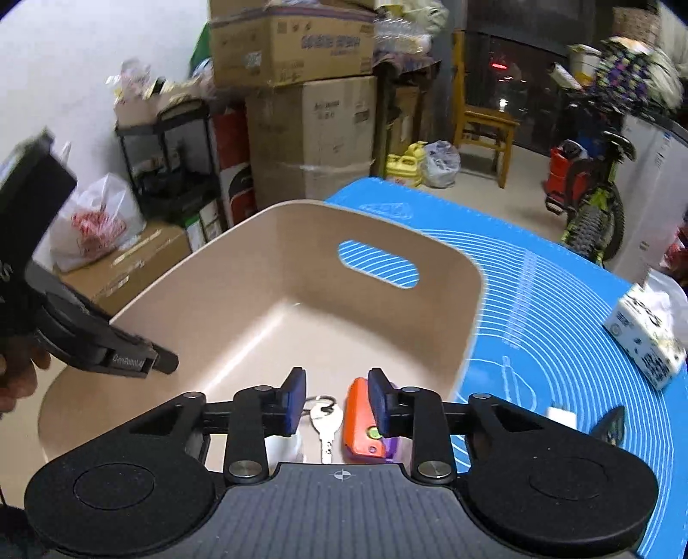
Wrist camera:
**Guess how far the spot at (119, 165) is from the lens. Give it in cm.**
Its depth is about 87.3 centimetres.

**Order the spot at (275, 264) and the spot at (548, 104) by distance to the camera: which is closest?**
The spot at (275, 264) is closest.

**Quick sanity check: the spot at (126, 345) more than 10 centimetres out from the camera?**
yep

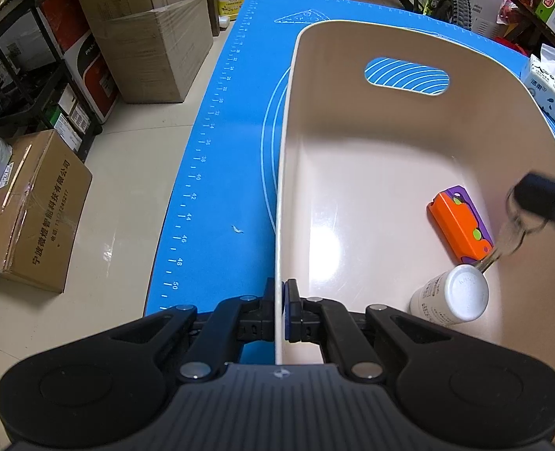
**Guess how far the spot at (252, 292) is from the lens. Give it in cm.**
Its depth is about 21.8 centimetres.

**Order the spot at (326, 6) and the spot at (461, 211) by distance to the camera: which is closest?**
The spot at (461, 211) is closest.

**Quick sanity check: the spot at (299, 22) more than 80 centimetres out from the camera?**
nope

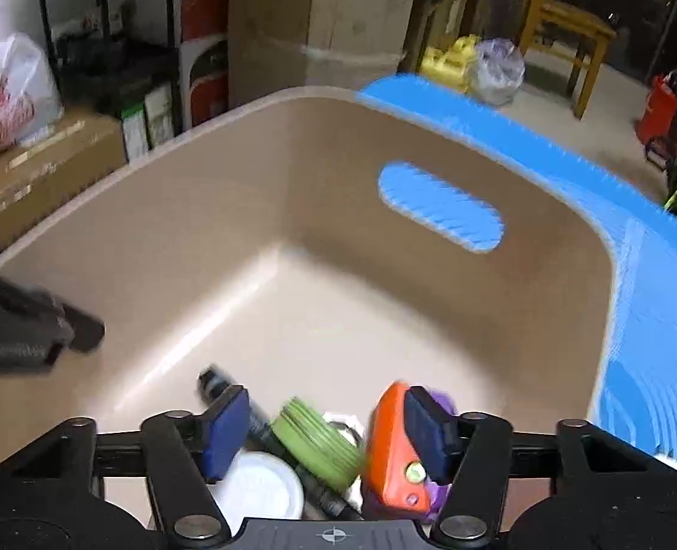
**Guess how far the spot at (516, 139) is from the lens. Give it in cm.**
Its depth is about 48.9 centimetres.

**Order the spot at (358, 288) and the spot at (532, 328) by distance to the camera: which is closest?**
The spot at (532, 328) is closest.

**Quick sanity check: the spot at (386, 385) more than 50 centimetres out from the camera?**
nope

